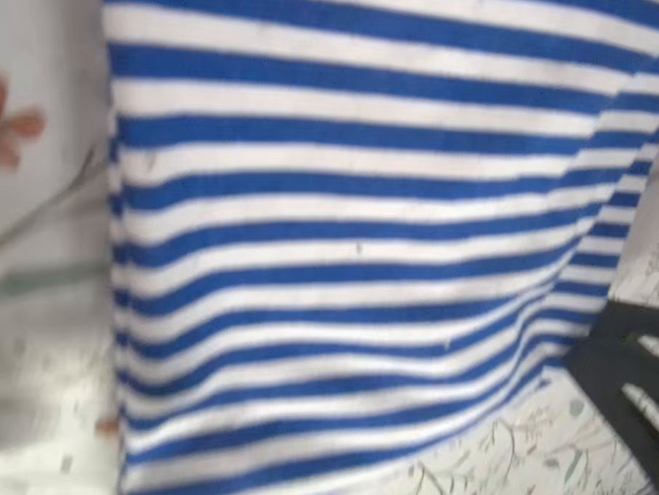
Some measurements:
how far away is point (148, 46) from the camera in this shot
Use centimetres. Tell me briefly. Point (148, 46) lies at roughly 6.9 cm from the camera.
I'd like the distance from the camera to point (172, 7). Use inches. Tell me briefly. The estimated depth of point (172, 7) from the camera is 2.7 in.
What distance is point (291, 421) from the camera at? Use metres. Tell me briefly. In camera coordinates, point (291, 421) has a depth of 0.118 m.
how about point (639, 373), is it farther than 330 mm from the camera nope
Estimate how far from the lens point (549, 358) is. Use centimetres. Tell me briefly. The camera sees point (549, 358) at a depth of 19.6 cm.
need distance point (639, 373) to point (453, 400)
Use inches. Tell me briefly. Taking depth into account, point (639, 373) and point (453, 400) are 2.8 in apart.
